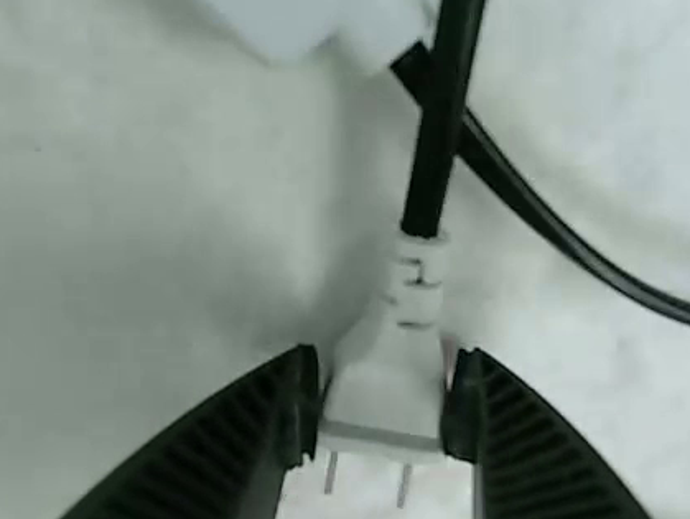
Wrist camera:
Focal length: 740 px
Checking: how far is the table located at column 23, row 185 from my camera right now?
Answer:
0.116 m
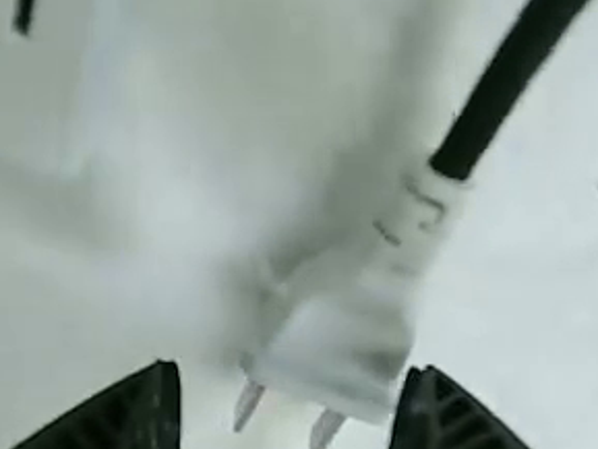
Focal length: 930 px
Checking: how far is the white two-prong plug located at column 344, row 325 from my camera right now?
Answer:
0.122 m
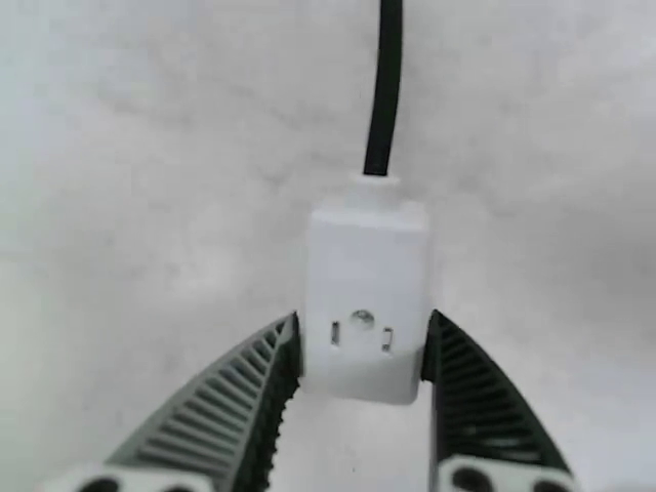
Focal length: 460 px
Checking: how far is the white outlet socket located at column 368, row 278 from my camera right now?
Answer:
0.108 m
